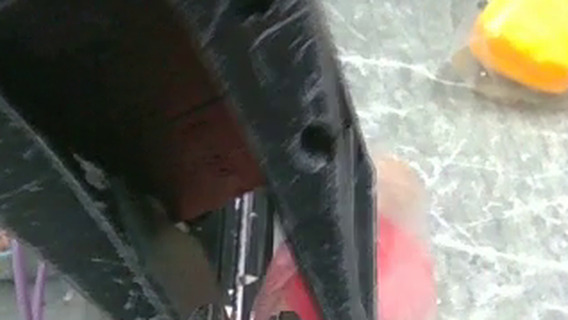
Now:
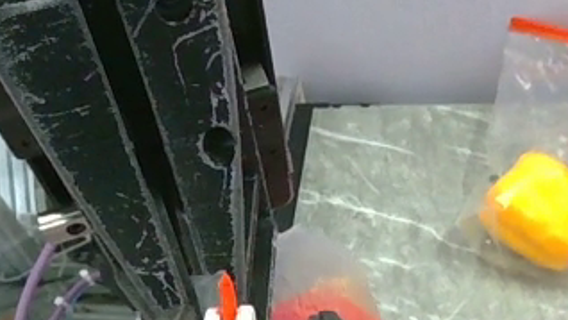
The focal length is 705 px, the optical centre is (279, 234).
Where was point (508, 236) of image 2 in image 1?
[502, 65]
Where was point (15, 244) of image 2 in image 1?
hidden
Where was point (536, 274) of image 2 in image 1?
[536, 100]
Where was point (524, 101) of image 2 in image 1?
out of view
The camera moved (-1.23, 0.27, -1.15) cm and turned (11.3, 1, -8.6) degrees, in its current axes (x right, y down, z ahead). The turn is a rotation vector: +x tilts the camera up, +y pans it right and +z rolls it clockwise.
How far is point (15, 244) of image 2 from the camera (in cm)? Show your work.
Same point in image 1: hidden, so can't triangulate
Depth ≈ 115.4 cm
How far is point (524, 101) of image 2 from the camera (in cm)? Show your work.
Same point in image 1: out of view, so can't triangulate
Depth ≈ 63.6 cm
